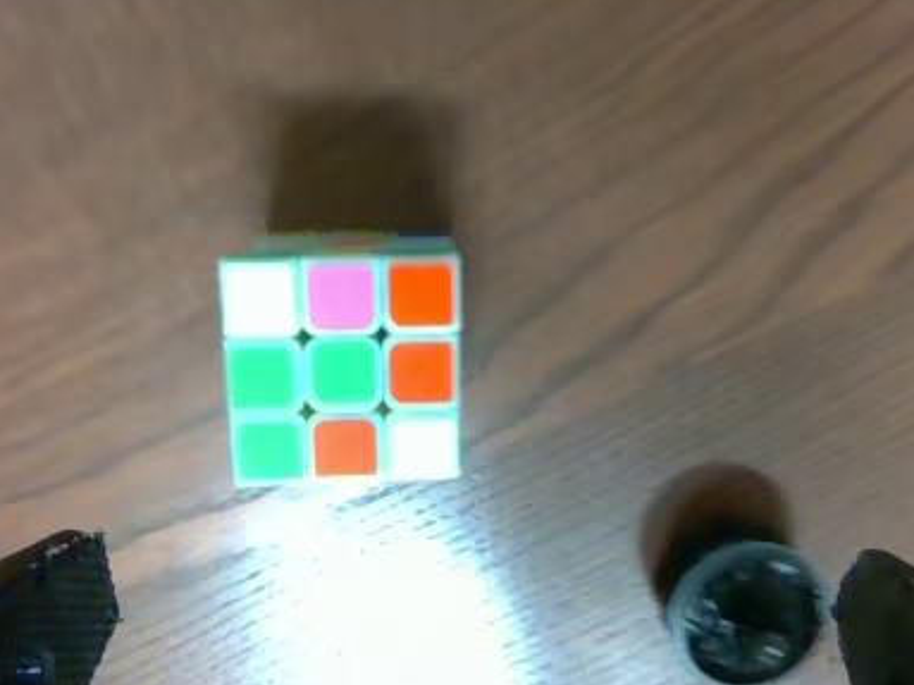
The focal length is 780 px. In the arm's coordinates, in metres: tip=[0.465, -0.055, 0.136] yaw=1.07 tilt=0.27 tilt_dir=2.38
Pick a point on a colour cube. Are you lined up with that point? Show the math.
Colour cube: at (340, 306)
Going straight down, the gripper lands at: (442, 399)
Gap right in the picture ≈ -0.024 m
Gap up in the picture ≈ 0.022 m
Picture right, in the arm's axes = (cos(yaw), sin(yaw)) = (cos(1.07), sin(1.07)) = (0.480, 0.877)
Picture up, in the arm's axes = (-sin(yaw), cos(yaw)) = (-0.877, 0.480)
Move = gap right * picture right + gap up * picture up = -0.024 * (0.480, 0.877) + 0.022 * (-0.877, 0.480) = (-0.031, -0.010) m
Goal = tip + move = (0.465, -0.055) + (-0.031, -0.010) = (0.434, -0.065) m
Distance to move = sqrt((-0.031)^2 + (-0.010)^2) = 0.033 m
Lined up (within 0.02 m)? 0.033 >= 0.02, so no
